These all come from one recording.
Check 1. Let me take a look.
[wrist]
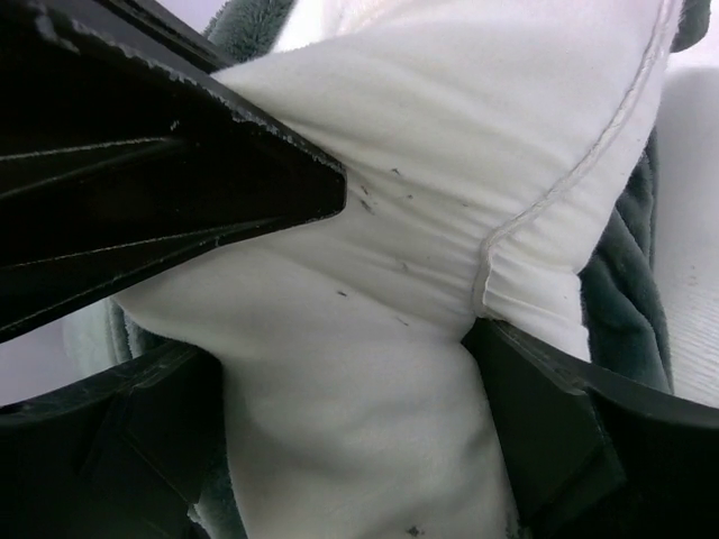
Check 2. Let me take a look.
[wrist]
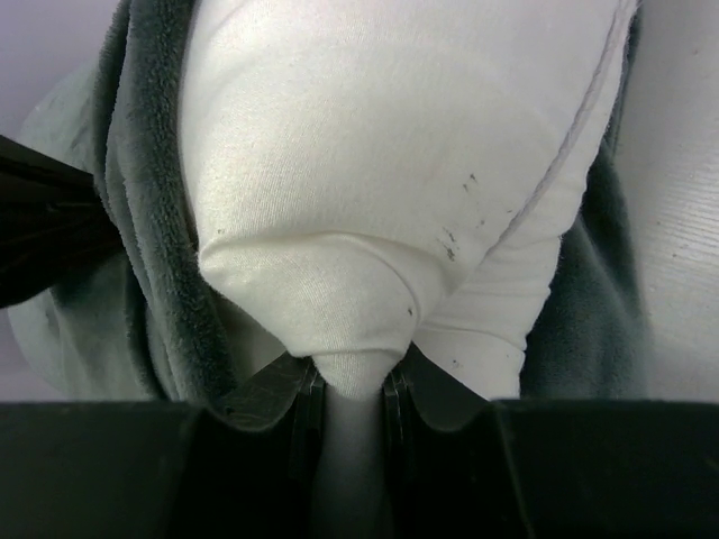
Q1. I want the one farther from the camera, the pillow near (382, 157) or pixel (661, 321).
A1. pixel (661, 321)

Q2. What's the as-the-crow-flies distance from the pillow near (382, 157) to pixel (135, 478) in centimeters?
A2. 8.9 cm

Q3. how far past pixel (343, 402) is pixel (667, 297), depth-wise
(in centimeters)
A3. 10.3 cm

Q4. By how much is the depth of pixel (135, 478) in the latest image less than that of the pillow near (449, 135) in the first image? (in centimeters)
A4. 6.8 cm

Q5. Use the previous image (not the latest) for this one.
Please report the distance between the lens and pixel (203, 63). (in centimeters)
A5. 8.1 cm

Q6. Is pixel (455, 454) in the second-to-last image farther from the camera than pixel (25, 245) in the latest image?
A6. no

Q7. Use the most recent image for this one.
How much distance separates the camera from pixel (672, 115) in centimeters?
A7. 20.2 cm

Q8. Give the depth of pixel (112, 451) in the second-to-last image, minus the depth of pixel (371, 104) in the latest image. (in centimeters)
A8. -2.9 cm

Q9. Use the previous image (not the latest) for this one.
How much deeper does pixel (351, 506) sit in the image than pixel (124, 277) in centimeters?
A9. 2.8 cm

